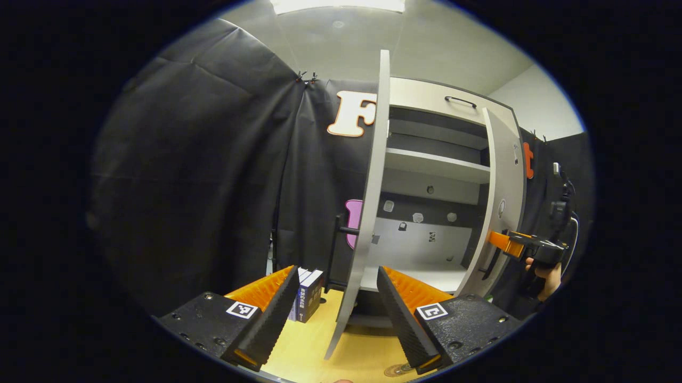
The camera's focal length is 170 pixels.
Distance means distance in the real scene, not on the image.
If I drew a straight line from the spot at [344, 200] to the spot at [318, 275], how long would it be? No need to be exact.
38 centimeters
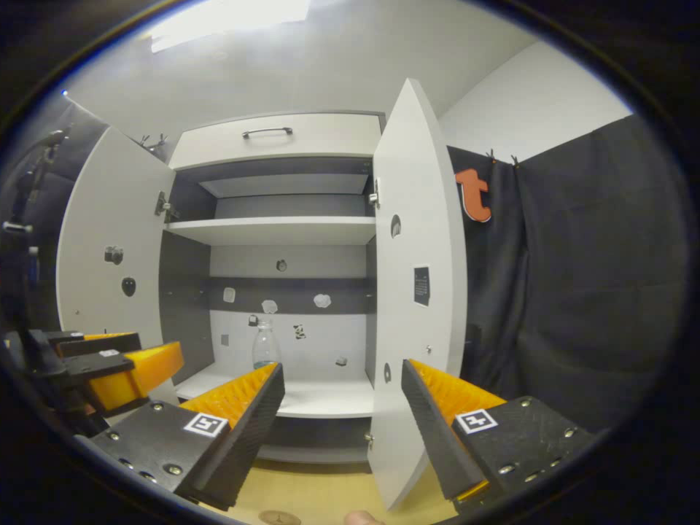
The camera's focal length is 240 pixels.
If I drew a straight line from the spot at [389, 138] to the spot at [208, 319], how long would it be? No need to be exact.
73 centimeters
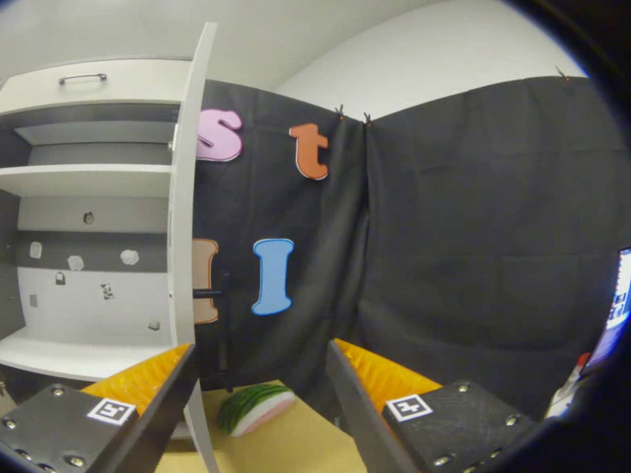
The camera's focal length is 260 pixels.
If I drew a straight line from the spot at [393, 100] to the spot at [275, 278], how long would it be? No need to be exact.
124 centimeters
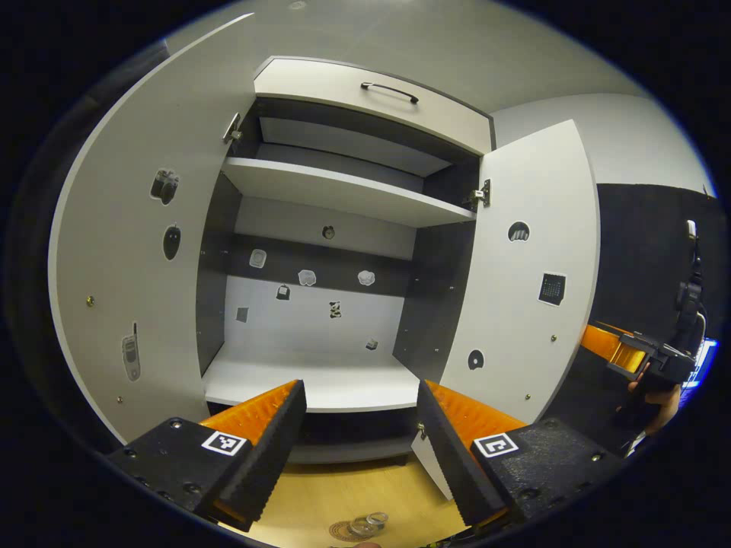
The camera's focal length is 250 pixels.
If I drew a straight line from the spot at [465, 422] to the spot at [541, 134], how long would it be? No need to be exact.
46 centimeters
